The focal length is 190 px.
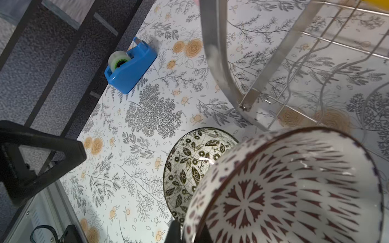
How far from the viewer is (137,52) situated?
1.340 ft

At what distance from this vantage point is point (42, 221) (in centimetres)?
44.7

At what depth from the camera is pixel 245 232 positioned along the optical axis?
0.130 metres

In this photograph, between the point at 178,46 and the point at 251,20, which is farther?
the point at 178,46

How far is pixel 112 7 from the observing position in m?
0.475

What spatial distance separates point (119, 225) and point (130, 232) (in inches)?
1.18

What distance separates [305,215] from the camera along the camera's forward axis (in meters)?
0.128

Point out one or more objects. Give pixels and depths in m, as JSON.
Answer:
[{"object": "blue tape dispenser", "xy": [130, 69], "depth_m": 0.401}]

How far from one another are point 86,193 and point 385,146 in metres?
0.499

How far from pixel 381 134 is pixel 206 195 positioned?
234 millimetres

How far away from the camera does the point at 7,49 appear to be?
361 millimetres

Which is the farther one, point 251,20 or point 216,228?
point 251,20

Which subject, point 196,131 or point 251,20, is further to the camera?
point 251,20

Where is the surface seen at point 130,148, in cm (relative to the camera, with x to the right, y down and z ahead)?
(-13.4, 5.2, 37.6)

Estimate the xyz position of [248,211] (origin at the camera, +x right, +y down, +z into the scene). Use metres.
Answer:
(0.038, 0.060, 0.133)

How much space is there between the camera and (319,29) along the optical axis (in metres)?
0.270

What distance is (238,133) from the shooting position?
0.280 meters

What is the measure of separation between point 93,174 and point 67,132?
19.2 cm
